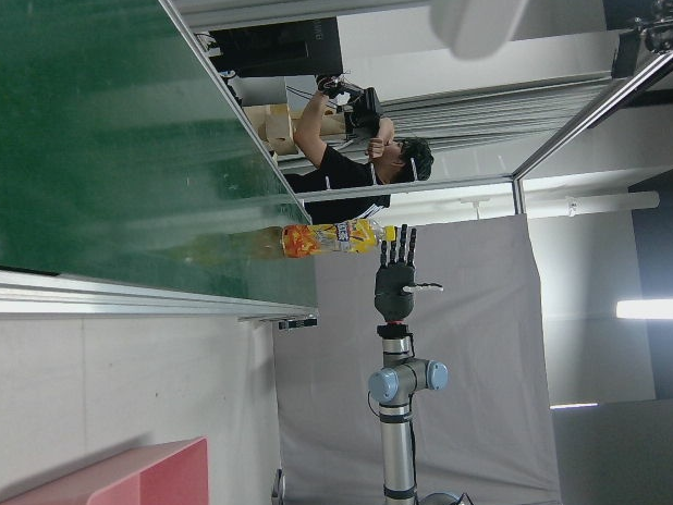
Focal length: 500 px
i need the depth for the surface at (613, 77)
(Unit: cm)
80.7 centimetres
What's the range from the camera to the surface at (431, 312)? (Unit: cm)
175.5 centimetres
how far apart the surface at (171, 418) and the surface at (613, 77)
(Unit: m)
0.932 metres
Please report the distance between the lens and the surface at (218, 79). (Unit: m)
0.618 metres
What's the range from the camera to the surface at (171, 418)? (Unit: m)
0.874 metres
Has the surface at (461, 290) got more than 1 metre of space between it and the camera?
yes
